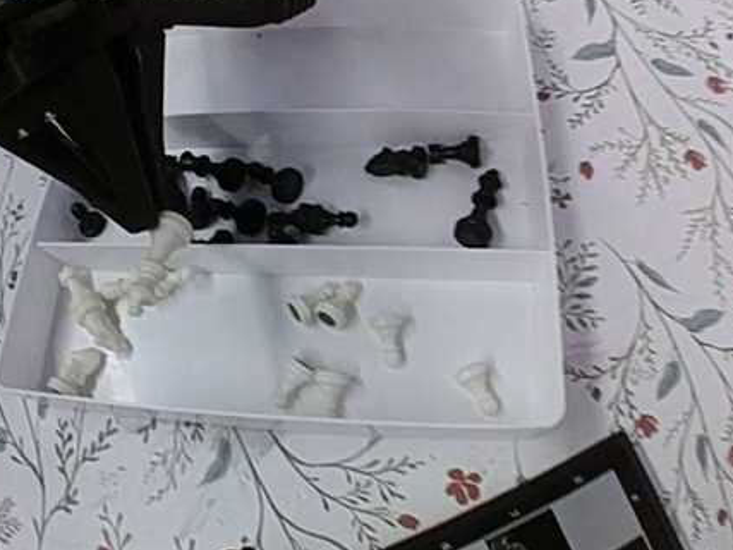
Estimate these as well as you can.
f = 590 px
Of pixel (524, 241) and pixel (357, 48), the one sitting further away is pixel (357, 48).
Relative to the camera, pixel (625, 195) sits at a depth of 30 centimeters.
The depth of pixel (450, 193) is 31 centimeters.
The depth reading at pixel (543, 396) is 26 centimeters.
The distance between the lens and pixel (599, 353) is 27 centimeters.
